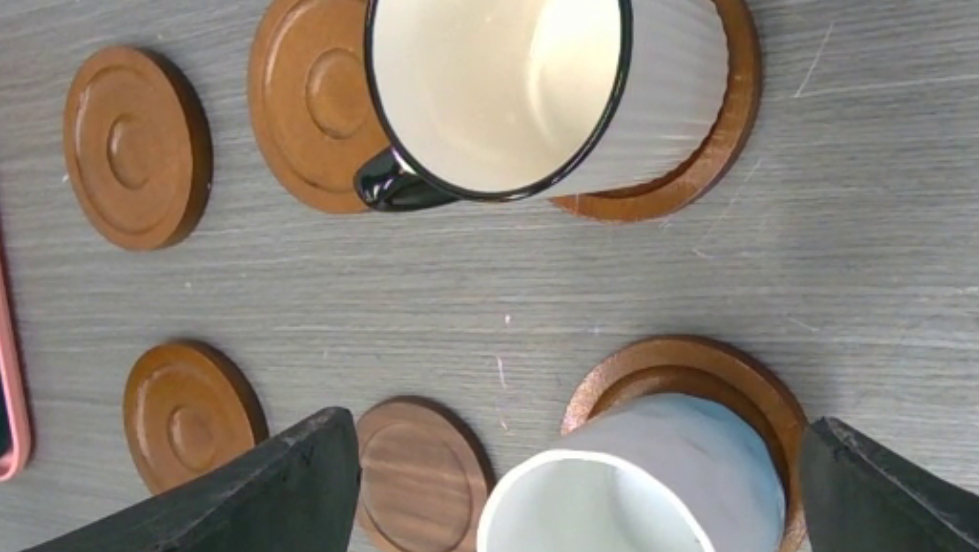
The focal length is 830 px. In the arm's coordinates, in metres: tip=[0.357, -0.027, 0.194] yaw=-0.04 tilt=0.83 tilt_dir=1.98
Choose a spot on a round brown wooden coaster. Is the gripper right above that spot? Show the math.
Round brown wooden coaster: at (426, 472)
Going straight down, the gripper lands at: (789, 314)
Gap right in the picture ≈ -0.172 m
Gap up in the picture ≈ -0.087 m
Picture right, in the arm's axes = (cos(yaw), sin(yaw)) = (cos(-0.04), sin(-0.04)) = (0.999, -0.040)
Picture up, in the arm's axes = (-sin(yaw), cos(yaw)) = (0.040, 0.999)
Move = gap right × picture right + gap up × picture up = -0.172 × (0.999, -0.040) + (-0.087) × (0.040, 0.999) = (-0.175, -0.080) m
Target = tip + move = (0.357, -0.027) + (-0.175, -0.080) = (0.182, -0.107) m
Distance to move = √((-0.175)² + (-0.080)²) = 0.192 m
Lined up (within 0.02 m)? 0.192 ≥ 0.02, so no
